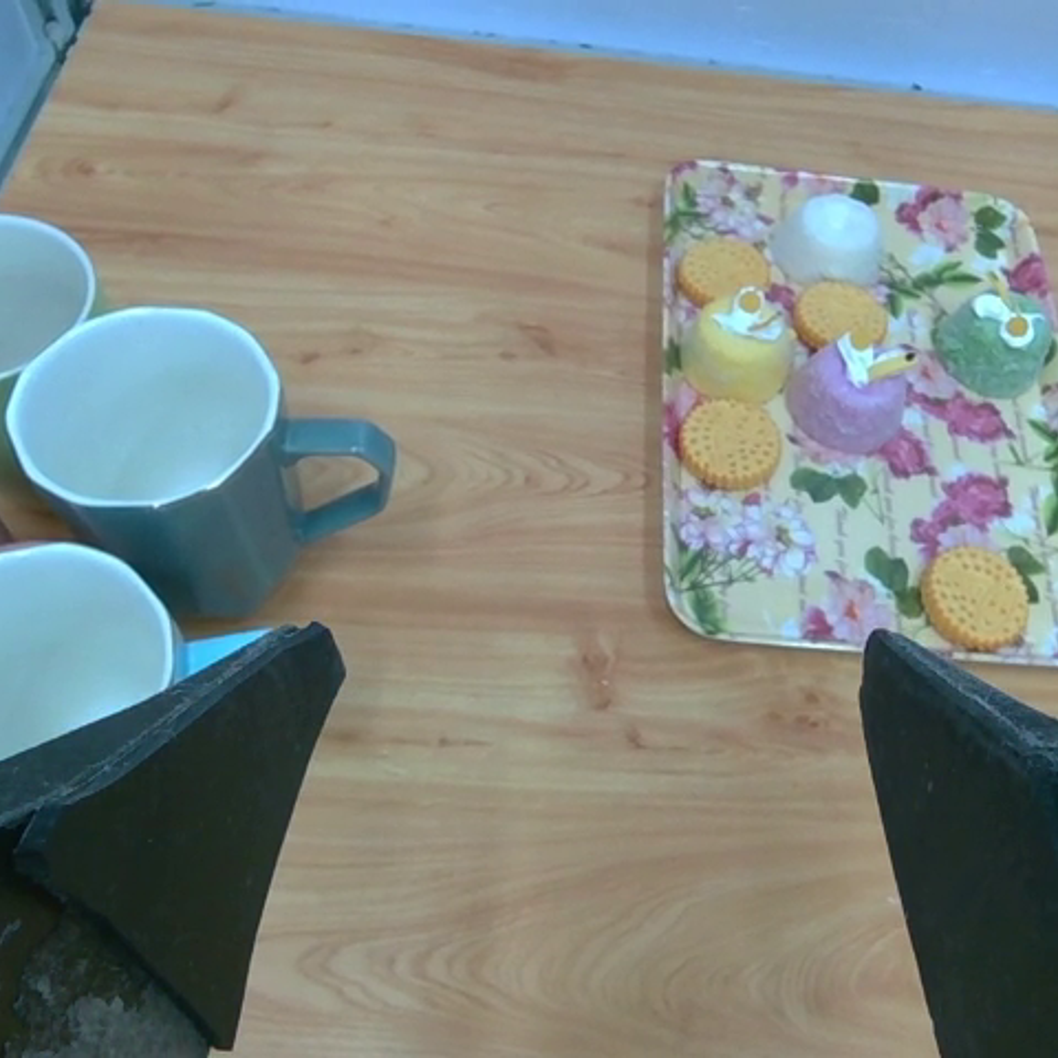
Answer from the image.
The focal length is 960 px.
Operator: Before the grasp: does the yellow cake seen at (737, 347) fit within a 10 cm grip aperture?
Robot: yes
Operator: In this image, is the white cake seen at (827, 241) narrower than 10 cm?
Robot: yes
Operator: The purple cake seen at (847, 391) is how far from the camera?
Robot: roughly 44 cm
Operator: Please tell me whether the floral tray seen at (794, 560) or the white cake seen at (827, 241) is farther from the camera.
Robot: the white cake
